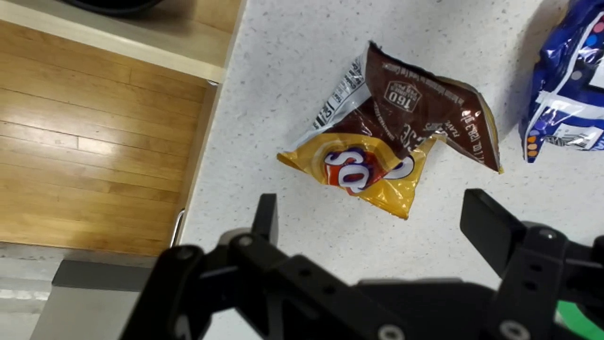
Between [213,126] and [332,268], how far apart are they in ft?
0.610

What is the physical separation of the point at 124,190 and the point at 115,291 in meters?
0.484

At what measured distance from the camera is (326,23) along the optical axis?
19.0cm

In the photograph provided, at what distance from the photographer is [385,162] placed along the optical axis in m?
0.203

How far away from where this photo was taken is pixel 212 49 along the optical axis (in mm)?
265

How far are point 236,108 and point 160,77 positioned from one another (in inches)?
37.32

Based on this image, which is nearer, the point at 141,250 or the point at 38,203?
the point at 38,203

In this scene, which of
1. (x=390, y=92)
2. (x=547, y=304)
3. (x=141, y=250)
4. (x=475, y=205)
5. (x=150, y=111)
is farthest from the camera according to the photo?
(x=141, y=250)

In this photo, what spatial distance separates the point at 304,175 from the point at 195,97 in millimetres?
943

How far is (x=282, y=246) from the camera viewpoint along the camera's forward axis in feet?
0.988

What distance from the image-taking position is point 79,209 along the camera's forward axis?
1.309m

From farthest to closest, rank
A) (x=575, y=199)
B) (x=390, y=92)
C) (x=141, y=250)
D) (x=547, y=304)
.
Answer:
1. (x=141, y=250)
2. (x=575, y=199)
3. (x=390, y=92)
4. (x=547, y=304)

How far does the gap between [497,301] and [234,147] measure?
0.184 meters

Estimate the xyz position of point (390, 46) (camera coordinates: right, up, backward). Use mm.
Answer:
(51, 73, -203)

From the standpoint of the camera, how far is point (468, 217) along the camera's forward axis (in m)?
0.155

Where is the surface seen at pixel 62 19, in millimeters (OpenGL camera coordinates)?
(-157, 98, -226)

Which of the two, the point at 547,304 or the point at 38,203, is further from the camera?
the point at 38,203

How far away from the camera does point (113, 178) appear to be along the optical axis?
1244 millimetres

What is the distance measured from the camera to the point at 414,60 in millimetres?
212

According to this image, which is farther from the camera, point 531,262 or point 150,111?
point 150,111

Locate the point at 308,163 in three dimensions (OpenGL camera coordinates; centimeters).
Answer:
(0.3, 0.4, -22.0)

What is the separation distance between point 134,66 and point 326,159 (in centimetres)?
99.2

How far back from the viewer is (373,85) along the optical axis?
0.183 m
